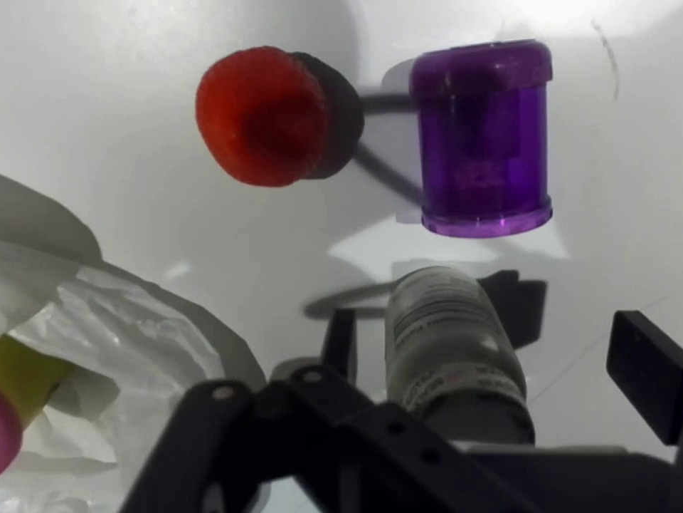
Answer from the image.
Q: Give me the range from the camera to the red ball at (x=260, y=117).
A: 165 mm
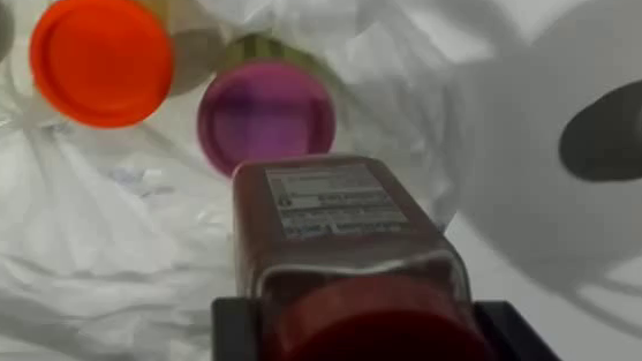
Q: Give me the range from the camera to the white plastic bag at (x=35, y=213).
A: 379 mm
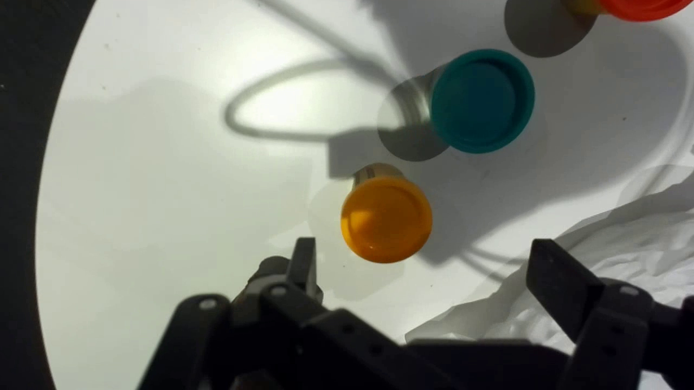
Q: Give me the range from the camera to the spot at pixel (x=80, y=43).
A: 240 mm
